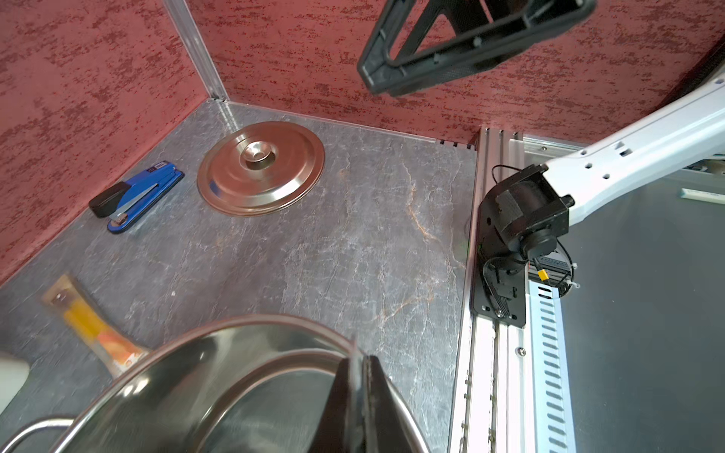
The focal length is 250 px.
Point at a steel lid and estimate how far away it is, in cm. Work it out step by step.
Position in the image: (260, 168)
Edge pixels: (203, 197), (319, 139)
Size in pixels = sqrt((319 - 203)^2 + (197 - 139)^2) = 130 px
Actual size ≈ 26.1 cm
Distance = focal length * actual size / size in pixels = 250 * 26.1 / 130 = 50.2 cm
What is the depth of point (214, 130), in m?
0.62
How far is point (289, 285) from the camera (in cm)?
39.6
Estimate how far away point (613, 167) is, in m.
0.25
